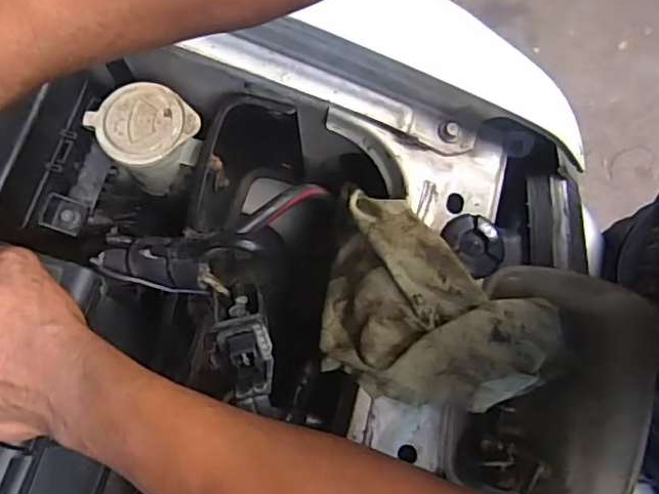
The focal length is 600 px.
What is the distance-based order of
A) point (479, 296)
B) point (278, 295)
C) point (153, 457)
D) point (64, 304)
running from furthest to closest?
1. point (278, 295)
2. point (479, 296)
3. point (64, 304)
4. point (153, 457)

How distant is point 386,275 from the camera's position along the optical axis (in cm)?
38.0

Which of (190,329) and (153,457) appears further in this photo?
(190,329)

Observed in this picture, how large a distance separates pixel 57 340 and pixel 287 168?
0.882 ft

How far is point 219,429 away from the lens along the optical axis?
274mm

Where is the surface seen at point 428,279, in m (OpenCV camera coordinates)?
(0.062, 0.020, 0.374)

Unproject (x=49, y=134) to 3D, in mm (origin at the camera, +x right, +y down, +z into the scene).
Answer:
(-195, -78, 409)

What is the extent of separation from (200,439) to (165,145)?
0.199m

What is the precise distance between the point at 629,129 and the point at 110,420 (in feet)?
5.057

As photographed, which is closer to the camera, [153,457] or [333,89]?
[153,457]

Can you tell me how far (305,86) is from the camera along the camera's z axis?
405 millimetres

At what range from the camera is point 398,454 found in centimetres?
36.8

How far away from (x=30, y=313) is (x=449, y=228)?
0.822ft

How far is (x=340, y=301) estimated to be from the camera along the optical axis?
399mm

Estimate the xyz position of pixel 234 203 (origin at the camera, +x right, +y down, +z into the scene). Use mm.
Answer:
(-86, -39, 531)

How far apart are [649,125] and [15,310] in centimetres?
157.8

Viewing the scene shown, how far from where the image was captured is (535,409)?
0.394 metres

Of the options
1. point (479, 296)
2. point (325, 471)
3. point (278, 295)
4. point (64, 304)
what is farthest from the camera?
point (278, 295)

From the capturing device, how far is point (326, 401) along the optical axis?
0.408 metres

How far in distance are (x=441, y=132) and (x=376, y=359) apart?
0.167m

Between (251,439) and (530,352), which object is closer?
(251,439)

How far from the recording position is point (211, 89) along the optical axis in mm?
426

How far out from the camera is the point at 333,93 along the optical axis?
1.337 ft
